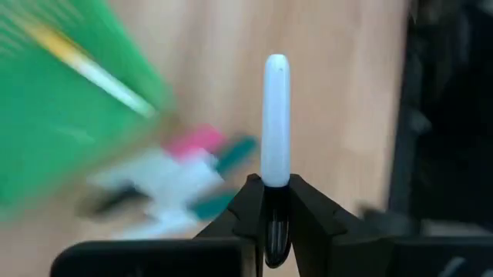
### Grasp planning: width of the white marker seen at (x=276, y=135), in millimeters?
approximately 10 millimeters

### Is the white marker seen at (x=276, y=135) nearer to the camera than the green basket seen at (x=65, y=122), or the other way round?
the white marker

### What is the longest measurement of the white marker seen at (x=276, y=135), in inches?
approximately 2.0 inches

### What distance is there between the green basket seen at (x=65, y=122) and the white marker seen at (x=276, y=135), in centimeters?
approximately 15.3 centimeters

